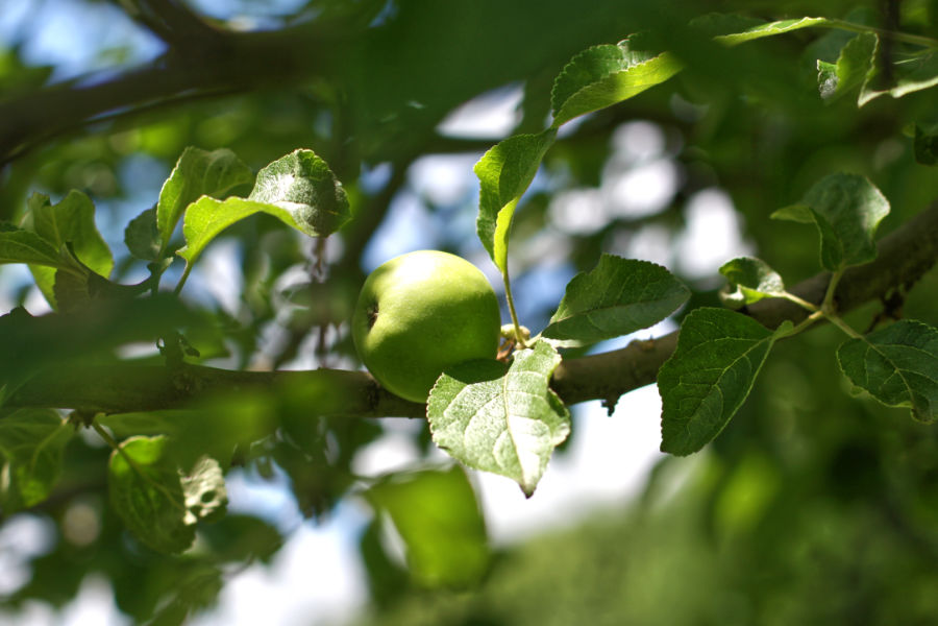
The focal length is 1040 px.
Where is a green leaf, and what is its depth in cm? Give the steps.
Position in the image: (501, 414)
Endpoints: (427, 414), (569, 415)
Size in the image = sqrt((569 - 427)**2 + (415 - 414)**2) = 142 px
Physical size ~ 4.4 cm
Distance = focal length * physical size / size in the image = 1040 * 4.4 / 142 = 32.2 cm
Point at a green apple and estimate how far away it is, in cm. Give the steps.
Position in the image: (424, 320)
Endpoints: (363, 361), (487, 279)
Size in the image = sqrt((487 - 363)**2 + (361 - 279)**2) = 149 px
Physical size ~ 5.3 cm
Distance = focal length * physical size / size in the image = 1040 * 5.3 / 149 = 37.0 cm
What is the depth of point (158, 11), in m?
0.491
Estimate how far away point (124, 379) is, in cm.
34.8
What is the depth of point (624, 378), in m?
0.384
